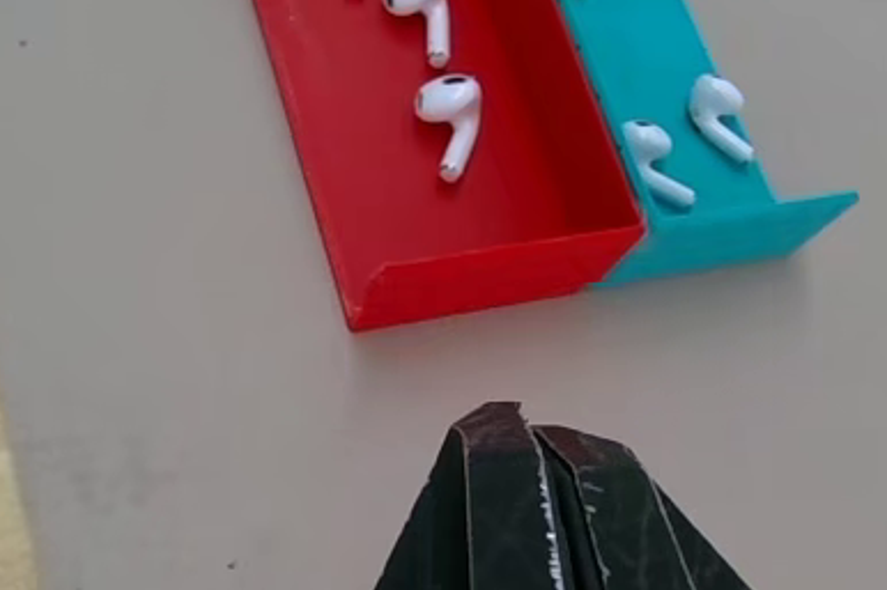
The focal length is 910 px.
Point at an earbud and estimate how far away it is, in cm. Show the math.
Position in the image: (449, 99)
Opposite edges: (449, 76), (449, 182)
Apparent span = 182 − 76 = 106 px
Actual span ≈ 3.0 cm
Distance from the camera = focal length × actual span ÷ apparent span = 910 × 3.0 ÷ 106 = 25.8 cm
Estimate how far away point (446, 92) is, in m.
0.250
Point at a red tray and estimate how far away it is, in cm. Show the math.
Position in the image: (541, 214)
Opposite edges: (285, 102), (561, 21)
Apparent span = √((561 − 285)² + (102 − 21)²) = 288 px
Actual span ≈ 8.0 cm
Distance from the camera = focal length × actual span ÷ apparent span = 910 × 8.0 ÷ 288 = 25.3 cm
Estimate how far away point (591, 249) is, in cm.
23.1
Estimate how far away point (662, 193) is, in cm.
27.2
